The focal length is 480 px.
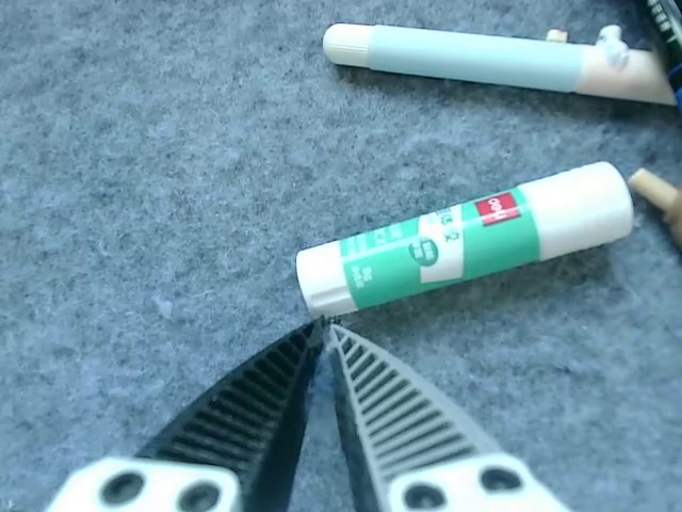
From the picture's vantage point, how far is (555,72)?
14.4 cm

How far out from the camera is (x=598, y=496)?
13.7 cm

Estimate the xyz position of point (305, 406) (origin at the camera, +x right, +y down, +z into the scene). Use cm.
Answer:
(-0.9, 3.9, 12.3)

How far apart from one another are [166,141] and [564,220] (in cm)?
13.2

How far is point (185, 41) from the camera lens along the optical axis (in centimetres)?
17.5

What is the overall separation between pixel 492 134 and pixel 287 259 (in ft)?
0.254

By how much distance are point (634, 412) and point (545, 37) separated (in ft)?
0.384

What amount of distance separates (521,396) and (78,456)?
14.7 cm

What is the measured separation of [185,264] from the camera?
0.166 m

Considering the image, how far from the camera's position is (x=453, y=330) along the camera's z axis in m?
0.148

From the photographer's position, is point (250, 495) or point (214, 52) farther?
point (214, 52)

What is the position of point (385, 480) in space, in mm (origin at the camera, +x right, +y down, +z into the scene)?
(8, 38, 82)

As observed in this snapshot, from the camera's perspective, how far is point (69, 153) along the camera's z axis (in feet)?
0.580

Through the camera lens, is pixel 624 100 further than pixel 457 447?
Yes

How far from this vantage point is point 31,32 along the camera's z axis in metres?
0.184

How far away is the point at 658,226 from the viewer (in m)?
0.142

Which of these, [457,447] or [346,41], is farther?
[346,41]

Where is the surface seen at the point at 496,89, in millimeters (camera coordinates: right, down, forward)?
(50, -53, 156)

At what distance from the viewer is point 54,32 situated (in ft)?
0.602

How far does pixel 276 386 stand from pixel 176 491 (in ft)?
0.124

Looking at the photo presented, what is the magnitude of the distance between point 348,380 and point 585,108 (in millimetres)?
112
